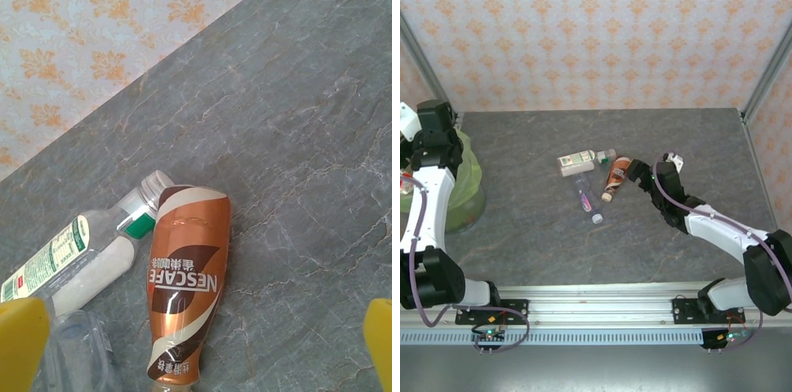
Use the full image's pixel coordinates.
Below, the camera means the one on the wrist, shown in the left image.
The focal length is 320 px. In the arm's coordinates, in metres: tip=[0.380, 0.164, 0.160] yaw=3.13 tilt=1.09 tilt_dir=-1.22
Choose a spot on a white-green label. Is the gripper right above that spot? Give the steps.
White-green label: pixel (63, 260)
Spot straight below the gripper: (337, 345)
Gap right in the image ~ -0.203 m
Gap up in the image ~ 0.074 m
Image right, in the arm's axes = (cos(yaw), sin(yaw)) = (cos(3.13), sin(3.13)) = (-1.000, 0.012)
Image up, in the arm's axes = (-sin(yaw), cos(yaw)) = (-0.012, -1.000)
Move = gap right * image right + gap up * image up = -0.203 * (-1.000, 0.012) + 0.074 * (-0.012, -1.000) = (0.202, -0.076) m
Goal = tip + move = (0.380, 0.164) + (0.202, -0.076) = (0.582, 0.088) m
Distance to move = sqrt(0.202**2 + (-0.076)**2) = 0.216 m
Lined up (within 0.02 m)? 0.216 >= 0.02, so no
